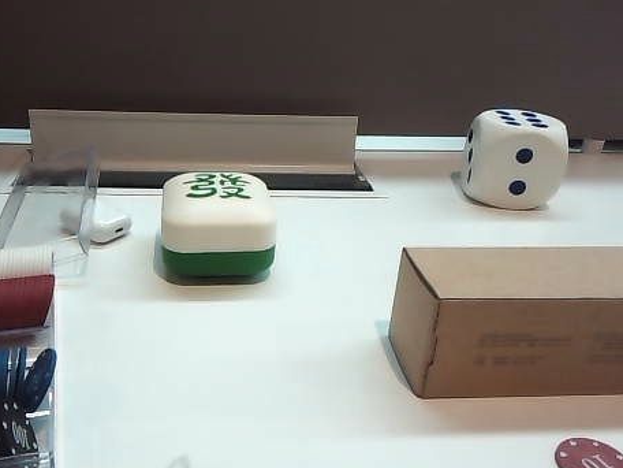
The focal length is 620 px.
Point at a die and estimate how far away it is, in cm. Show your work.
Position in the image: (515, 152)
Edge pixels: (505, 207), (524, 110)
Span in pixels = √((524 - 505)² + (207 - 110)²) = 99 px
Actual span ≈ 10.1 cm
Distance = focal length · actual span / span in pixels = 620 · 10.1 / 99 = 63.3 cm
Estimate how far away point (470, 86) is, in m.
0.733
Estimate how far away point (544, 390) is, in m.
0.367
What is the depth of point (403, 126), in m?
0.754
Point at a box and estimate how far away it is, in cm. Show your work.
Position in the image: (488, 320)
Edge pixels: (529, 248), (530, 395)
Span in pixels = √((530 - 529)² + (395 - 248)²) = 147 px
Actual span ≈ 8.9 cm
Distance = focal length · actual span / span in pixels = 620 · 8.9 / 147 = 37.5 cm
